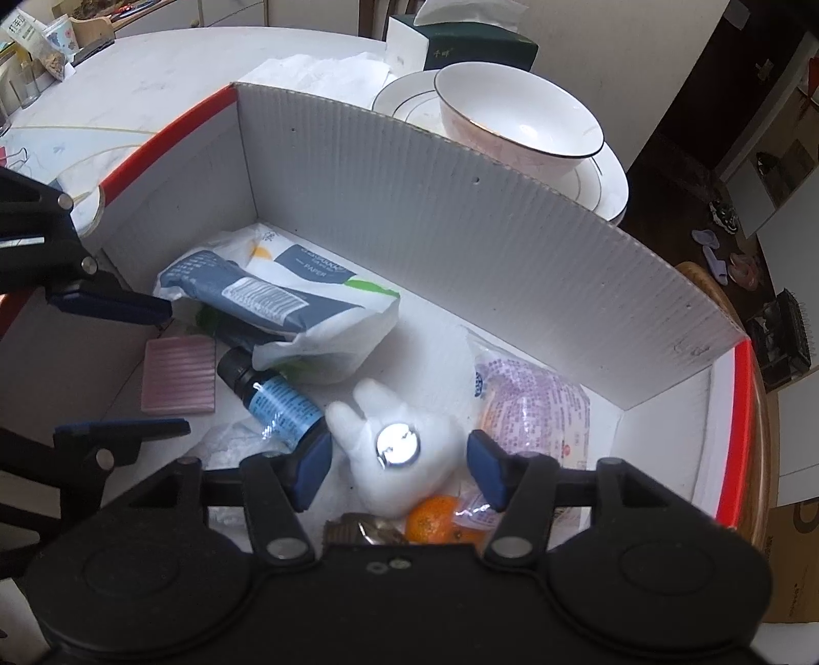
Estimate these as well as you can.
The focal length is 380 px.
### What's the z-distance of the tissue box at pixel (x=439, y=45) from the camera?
27.3 cm

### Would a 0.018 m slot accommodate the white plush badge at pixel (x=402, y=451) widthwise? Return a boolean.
False

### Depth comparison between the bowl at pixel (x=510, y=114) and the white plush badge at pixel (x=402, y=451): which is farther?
The bowl

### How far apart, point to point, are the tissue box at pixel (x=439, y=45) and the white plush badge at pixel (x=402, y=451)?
35.4 cm

